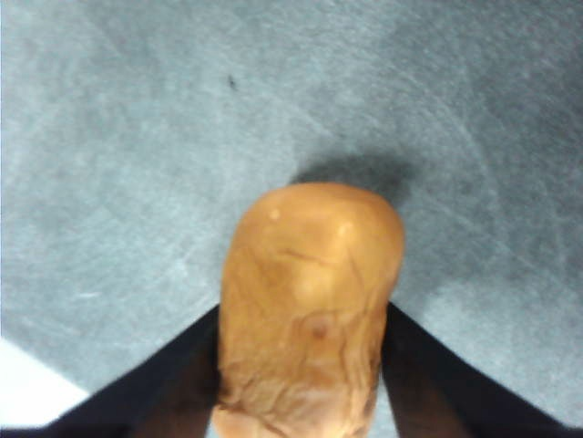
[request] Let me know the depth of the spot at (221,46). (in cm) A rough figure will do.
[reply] About 13 cm.
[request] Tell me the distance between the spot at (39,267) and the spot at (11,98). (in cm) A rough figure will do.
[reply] About 6 cm.
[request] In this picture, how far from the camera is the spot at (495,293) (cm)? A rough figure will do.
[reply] About 13 cm.
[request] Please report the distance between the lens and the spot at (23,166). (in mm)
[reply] About 151 mm.
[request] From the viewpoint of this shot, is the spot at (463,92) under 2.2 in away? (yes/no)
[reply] No.
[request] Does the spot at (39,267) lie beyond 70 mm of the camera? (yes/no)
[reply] Yes.
